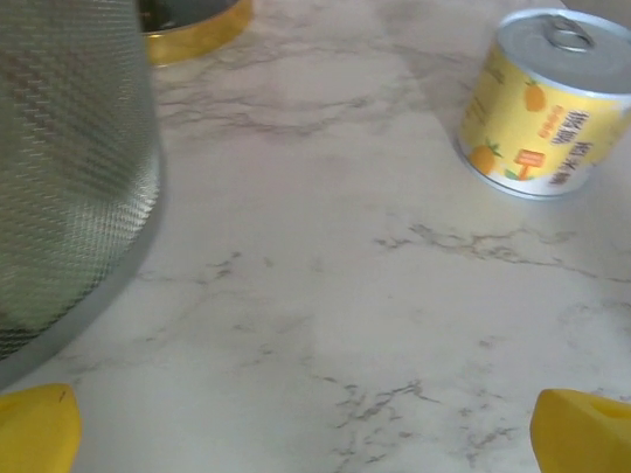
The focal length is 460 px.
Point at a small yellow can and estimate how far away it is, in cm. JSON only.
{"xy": [555, 103], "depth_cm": 19.4}
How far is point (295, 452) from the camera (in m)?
0.15
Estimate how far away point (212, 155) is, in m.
0.24
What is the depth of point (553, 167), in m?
0.22
